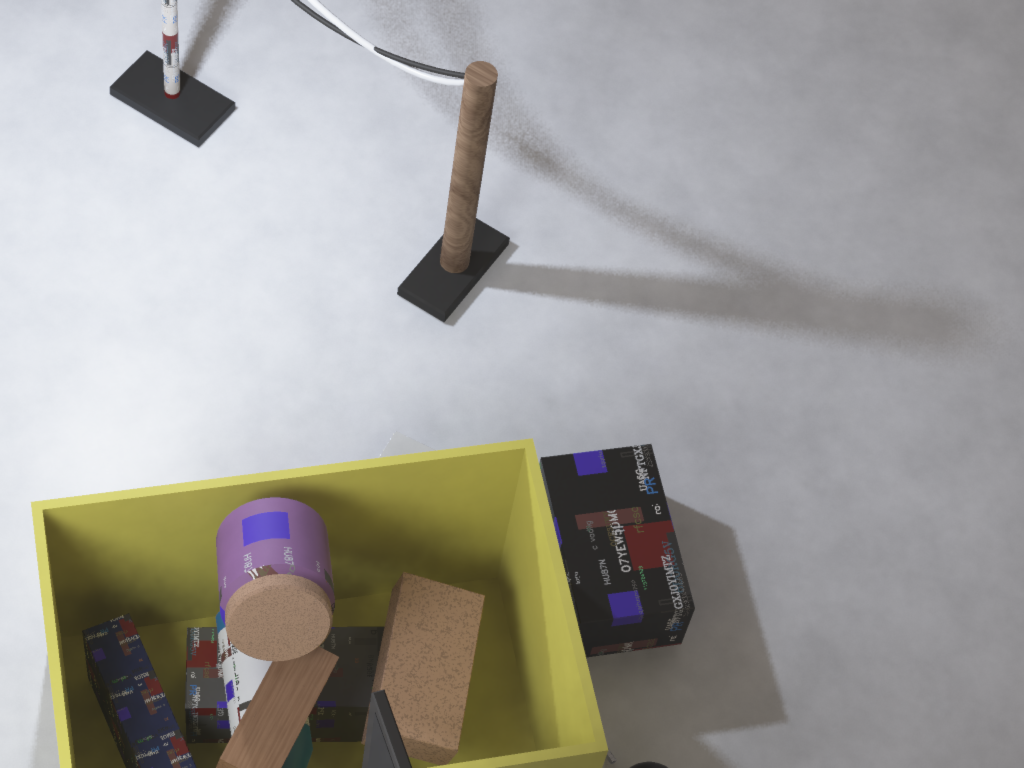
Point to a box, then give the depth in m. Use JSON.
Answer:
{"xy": [428, 663], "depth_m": 1.765}

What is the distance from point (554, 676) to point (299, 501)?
236 millimetres

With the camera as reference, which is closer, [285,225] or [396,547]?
[396,547]

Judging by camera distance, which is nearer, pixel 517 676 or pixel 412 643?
pixel 412 643

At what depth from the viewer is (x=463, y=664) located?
1.775m

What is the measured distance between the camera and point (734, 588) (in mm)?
1955

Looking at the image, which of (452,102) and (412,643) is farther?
(452,102)

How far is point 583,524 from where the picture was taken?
189.3cm

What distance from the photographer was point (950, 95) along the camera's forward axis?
7.461ft

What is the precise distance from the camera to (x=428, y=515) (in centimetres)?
181.2

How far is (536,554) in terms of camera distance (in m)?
1.756

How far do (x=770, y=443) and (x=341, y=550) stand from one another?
1.400ft

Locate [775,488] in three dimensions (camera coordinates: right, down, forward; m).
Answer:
(0.232, 0.092, 2.012)

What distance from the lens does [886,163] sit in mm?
2220

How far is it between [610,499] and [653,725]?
0.622 feet

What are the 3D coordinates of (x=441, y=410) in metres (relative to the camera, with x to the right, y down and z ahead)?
(-0.062, 0.023, 2.019)

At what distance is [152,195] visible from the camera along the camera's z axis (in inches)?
83.04

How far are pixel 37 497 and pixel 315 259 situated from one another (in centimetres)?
34.3
